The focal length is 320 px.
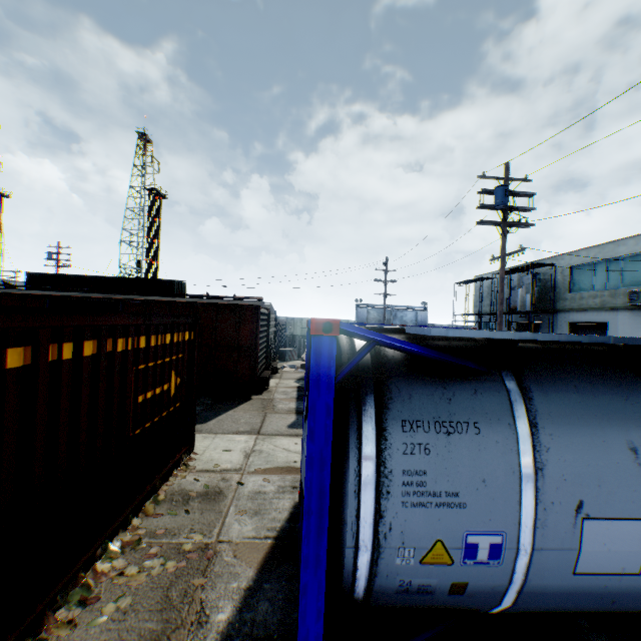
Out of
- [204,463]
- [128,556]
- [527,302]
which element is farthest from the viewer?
[527,302]

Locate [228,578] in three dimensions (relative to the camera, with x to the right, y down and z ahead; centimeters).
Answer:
(-105, 296, 368)

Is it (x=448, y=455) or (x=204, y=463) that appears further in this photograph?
(x=204, y=463)

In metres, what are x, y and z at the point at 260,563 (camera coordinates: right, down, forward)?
(-0.73, 2.98, 3.93)

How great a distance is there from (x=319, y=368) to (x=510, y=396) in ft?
5.69

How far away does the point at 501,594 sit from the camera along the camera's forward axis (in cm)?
277

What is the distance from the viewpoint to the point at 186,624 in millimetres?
3111

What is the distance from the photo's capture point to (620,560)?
2.70 meters

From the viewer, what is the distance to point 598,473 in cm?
268

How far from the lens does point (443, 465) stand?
261 centimetres

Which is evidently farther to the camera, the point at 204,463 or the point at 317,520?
the point at 204,463

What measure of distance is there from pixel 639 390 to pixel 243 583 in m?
4.52

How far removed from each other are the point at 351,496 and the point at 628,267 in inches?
1187

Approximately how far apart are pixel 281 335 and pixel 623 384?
2615cm

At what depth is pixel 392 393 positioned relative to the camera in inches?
109

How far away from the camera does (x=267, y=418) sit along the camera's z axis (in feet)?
31.8

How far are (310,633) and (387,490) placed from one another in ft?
4.07

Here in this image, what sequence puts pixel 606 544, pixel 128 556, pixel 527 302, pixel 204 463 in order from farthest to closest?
pixel 527 302 > pixel 204 463 > pixel 128 556 > pixel 606 544

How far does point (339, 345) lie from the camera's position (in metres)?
3.16

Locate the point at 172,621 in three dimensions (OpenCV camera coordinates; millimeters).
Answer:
(-1446, 2946, 3137)

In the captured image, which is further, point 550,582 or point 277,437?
point 277,437

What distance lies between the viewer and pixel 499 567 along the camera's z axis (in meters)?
2.66

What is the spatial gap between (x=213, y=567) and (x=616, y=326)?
3031 centimetres
